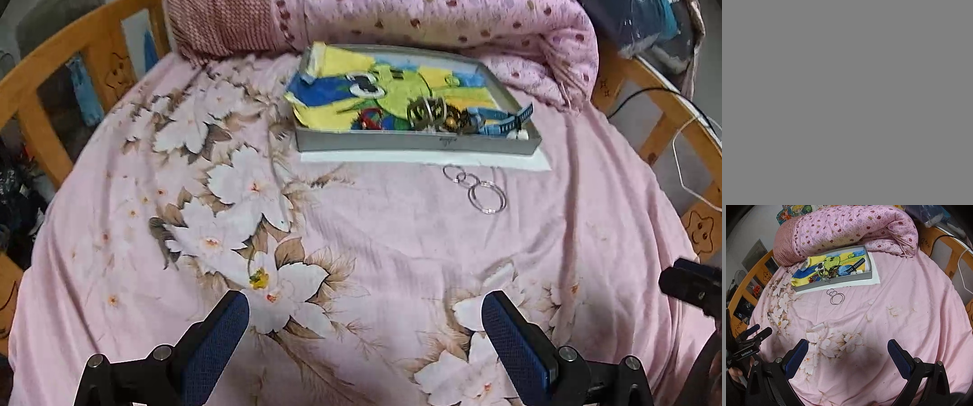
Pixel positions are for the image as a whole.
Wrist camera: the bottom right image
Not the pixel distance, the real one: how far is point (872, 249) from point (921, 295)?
About 34.4 centimeters.

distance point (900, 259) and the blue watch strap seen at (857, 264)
About 23.0 centimeters.

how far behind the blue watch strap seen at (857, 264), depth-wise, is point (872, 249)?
About 11.0 centimeters.

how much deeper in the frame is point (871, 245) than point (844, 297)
About 8.9 centimeters.

